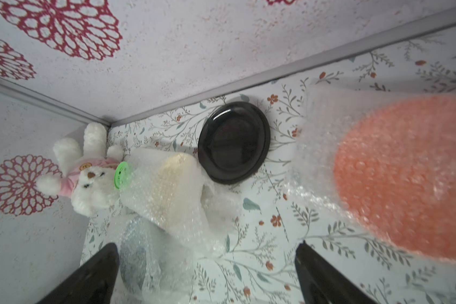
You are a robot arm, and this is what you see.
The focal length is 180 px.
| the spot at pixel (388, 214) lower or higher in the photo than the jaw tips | higher |
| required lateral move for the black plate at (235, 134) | right |
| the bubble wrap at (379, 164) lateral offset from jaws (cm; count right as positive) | 19.3 |
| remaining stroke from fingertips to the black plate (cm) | 27.0 |
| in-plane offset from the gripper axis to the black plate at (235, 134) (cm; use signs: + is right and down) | [5.3, 4.1] |
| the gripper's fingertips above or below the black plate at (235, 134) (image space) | below |
